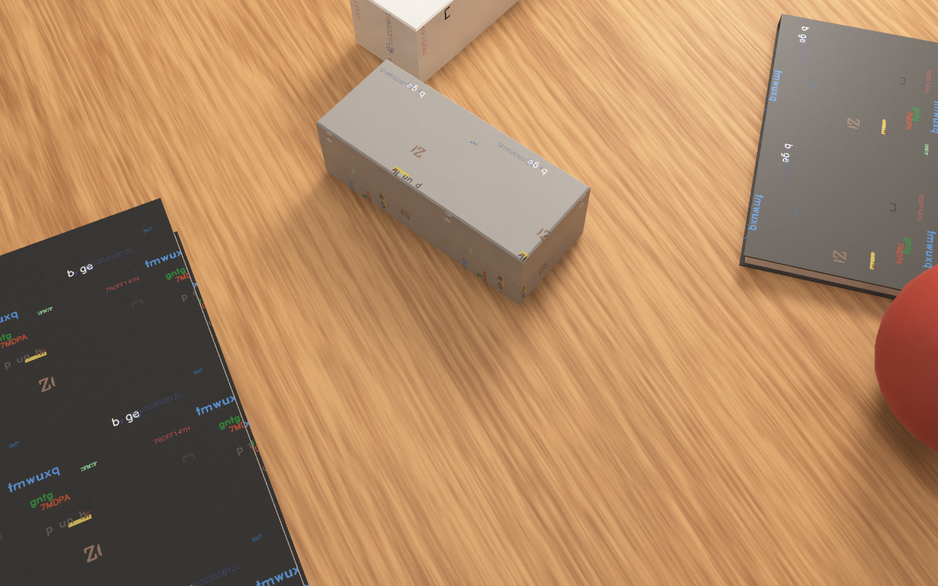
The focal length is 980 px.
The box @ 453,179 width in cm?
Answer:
5.8 cm
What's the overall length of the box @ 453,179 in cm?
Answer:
12.0 cm
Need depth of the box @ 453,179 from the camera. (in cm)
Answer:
41.6 cm
